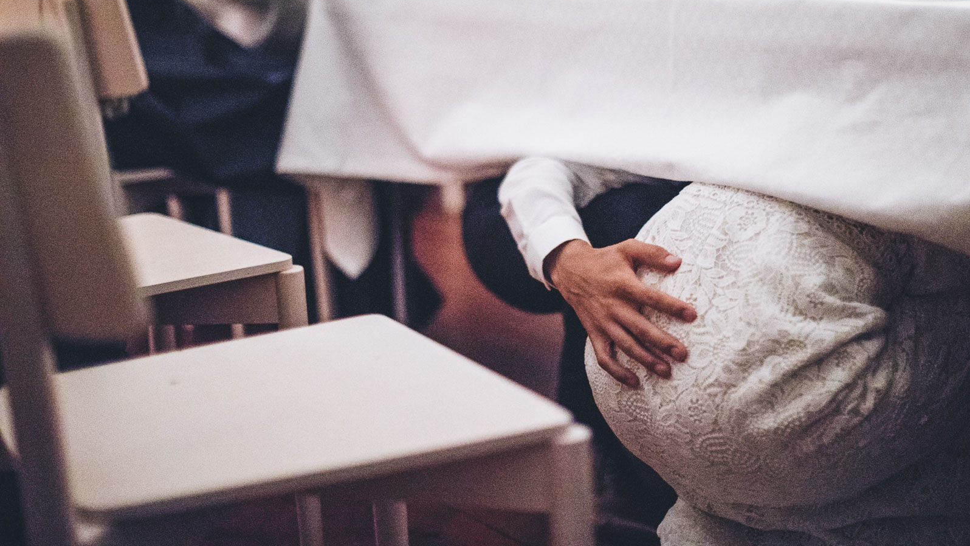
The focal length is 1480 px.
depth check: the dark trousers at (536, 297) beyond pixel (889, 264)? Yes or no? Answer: Yes.
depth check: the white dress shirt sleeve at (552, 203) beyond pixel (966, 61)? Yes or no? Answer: Yes.
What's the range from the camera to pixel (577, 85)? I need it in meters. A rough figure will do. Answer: About 2.17 m.
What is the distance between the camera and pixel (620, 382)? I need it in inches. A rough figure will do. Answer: About 74 in.
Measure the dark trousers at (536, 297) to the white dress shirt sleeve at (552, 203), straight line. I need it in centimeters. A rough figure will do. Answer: About 20 cm.
